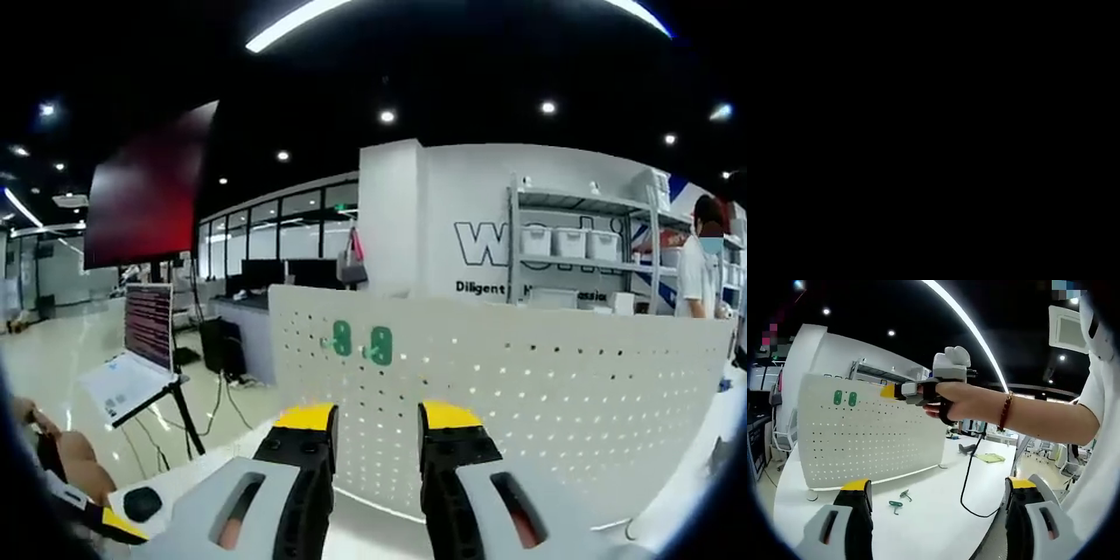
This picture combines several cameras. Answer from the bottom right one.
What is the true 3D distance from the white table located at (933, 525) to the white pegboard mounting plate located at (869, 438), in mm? approx 346 millimeters
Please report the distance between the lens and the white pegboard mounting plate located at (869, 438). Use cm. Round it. That's 38 centimeters.
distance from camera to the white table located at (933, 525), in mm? Around 256 millimeters.
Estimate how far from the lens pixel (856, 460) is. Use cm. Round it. Maybe 35 centimeters.
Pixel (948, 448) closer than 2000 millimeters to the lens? Yes.
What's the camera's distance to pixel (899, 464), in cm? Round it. Roughly 50 centimeters from the viewpoint.
